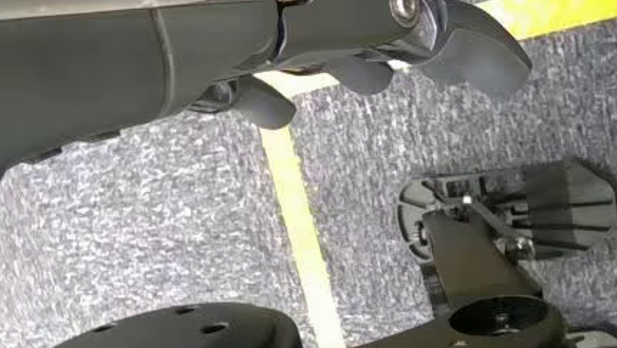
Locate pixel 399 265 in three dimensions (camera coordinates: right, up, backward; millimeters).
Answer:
(135, -135, -899)

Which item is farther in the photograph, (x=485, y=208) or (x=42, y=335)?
(x=42, y=335)

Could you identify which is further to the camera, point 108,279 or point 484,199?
point 108,279

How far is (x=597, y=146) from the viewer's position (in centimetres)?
71.8

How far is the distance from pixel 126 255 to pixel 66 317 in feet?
0.84

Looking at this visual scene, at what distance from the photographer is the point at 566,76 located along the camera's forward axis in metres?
0.72

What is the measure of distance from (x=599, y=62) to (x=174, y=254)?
0.78 m

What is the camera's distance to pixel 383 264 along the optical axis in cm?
91.3

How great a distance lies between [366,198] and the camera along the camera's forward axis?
0.91 meters

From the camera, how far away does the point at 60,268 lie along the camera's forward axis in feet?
4.30

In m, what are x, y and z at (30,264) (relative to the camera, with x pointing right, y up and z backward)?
(-0.589, -0.195, -1.356)

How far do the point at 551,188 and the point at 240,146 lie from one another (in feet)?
1.64

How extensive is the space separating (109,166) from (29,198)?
0.25 metres

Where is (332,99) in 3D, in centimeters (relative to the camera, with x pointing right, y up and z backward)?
(3.6, 10.6, -90.8)

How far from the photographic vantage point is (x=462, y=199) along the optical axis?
804 millimetres

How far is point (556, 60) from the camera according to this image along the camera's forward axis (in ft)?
2.38

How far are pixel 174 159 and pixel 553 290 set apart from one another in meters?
0.66

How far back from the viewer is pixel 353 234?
3.049 ft

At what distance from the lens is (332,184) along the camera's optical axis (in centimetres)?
93.3

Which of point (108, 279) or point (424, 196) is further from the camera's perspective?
point (108, 279)

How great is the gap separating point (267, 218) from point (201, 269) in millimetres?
185
